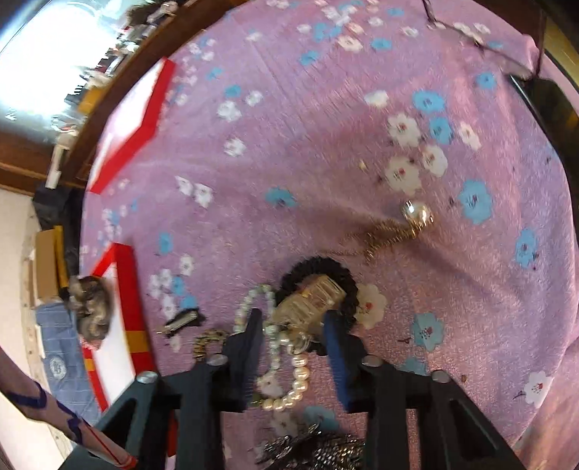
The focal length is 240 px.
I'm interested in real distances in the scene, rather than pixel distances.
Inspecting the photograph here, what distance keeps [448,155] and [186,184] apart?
0.23 meters

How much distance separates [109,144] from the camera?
1.105ft

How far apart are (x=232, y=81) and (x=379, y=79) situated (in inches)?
6.97

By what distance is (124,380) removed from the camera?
228mm

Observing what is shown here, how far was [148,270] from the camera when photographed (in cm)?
23.3

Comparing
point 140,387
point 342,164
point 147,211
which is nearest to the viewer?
point 140,387

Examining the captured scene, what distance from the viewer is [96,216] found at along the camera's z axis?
37.2 cm

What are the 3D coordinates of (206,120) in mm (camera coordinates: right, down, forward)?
(-97, -136, 240)

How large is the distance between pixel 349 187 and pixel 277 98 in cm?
12.1

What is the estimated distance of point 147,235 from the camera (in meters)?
0.25

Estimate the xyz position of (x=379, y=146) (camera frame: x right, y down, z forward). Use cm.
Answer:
(6.1, -6.2, 14.5)

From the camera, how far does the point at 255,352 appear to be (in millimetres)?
87

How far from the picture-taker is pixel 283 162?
0.18 meters

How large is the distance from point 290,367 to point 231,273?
0.08 meters

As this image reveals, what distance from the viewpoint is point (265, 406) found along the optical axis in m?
0.14

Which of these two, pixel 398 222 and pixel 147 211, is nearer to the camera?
pixel 398 222

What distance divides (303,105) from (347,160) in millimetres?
71

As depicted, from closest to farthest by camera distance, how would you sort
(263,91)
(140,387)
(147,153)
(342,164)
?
(140,387), (342,164), (263,91), (147,153)

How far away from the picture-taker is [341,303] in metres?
0.13

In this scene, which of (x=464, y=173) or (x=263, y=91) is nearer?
(x=464, y=173)

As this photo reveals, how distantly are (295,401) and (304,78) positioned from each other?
0.27 metres

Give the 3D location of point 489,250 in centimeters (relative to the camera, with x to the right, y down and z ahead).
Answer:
(11.8, 0.6, 10.0)

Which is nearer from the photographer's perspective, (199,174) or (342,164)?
(342,164)
